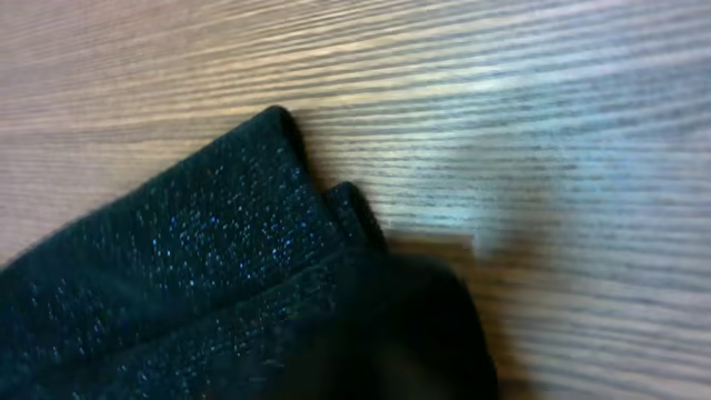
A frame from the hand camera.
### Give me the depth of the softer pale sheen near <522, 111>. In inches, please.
5 inches

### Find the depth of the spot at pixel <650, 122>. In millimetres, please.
107 millimetres

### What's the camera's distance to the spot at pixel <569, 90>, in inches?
5 inches

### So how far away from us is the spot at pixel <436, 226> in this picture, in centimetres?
13 centimetres

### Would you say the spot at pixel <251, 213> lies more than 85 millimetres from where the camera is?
Yes

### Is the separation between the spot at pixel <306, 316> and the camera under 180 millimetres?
Yes

